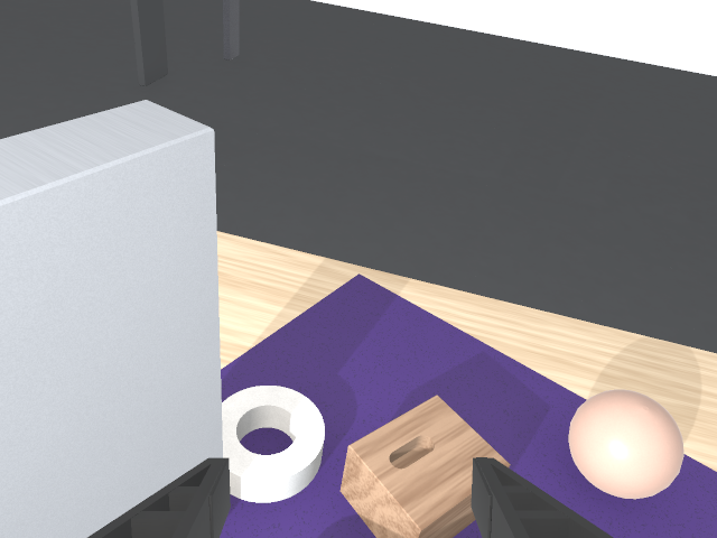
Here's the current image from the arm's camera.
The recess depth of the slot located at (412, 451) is 0.9 cm.
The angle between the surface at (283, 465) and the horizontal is 0 degrees.
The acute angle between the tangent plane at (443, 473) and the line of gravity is 90 degrees.
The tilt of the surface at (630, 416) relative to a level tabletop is 21 degrees.
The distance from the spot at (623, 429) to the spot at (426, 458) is 10.3 cm.
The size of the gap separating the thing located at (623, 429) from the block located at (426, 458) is 4.9 cm.
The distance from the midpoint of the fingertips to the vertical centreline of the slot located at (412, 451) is 8.9 cm.
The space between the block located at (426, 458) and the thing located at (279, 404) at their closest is 1.6 cm.
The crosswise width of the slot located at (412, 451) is 1.0 cm.
